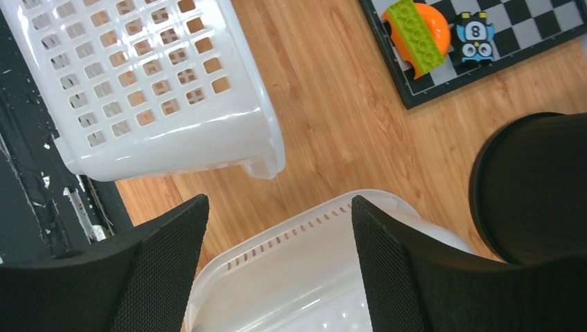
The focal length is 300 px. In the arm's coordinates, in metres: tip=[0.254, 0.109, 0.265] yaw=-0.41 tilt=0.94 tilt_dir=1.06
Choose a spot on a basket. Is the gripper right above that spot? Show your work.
Basket: at (280, 285)
Spot straight below the gripper: (261, 192)
Offset right in the image ≈ 0.014 m
Offset up in the image ≈ -0.083 m
Image right, in the arm's axes = (cos(yaw), sin(yaw)) = (cos(-0.41), sin(-0.41)) = (0.917, -0.399)
Image up, in the arm's axes = (-sin(yaw), cos(yaw)) = (0.399, 0.917)
Move = offset right * image right + offset up * image up = 0.014 * (0.917, -0.399) + (-0.083) * (0.399, 0.917) = (-0.020, -0.082) m
Goal = tip + move = (0.254, 0.109) + (-0.020, -0.082) = (0.234, 0.027) m
Distance to move = sqrt((-0.020)^2 + (-0.082)^2) = 0.084 m
Lined up (within 0.02 m)? 0.084 >= 0.02, so no
